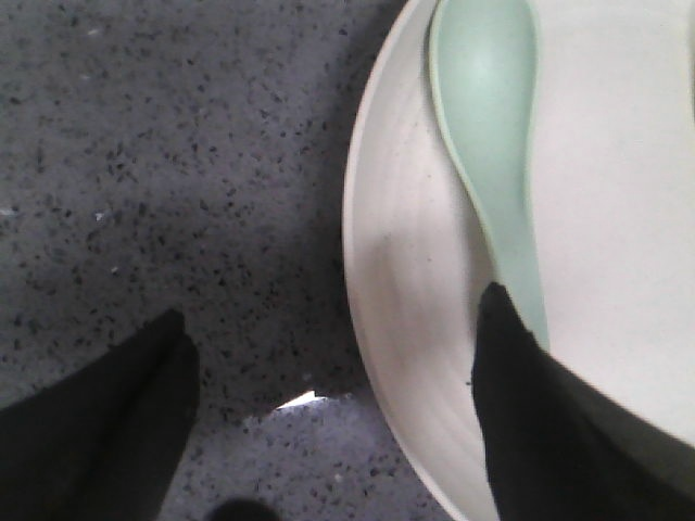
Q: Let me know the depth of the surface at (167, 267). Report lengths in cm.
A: About 16.5 cm
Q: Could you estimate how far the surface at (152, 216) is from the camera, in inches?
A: About 6.5 in
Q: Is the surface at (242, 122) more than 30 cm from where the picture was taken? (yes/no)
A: No
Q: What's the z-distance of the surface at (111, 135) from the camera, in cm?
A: About 16.3 cm
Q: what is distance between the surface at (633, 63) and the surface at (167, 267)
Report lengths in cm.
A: About 17.9 cm
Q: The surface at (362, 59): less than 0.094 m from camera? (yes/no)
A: No
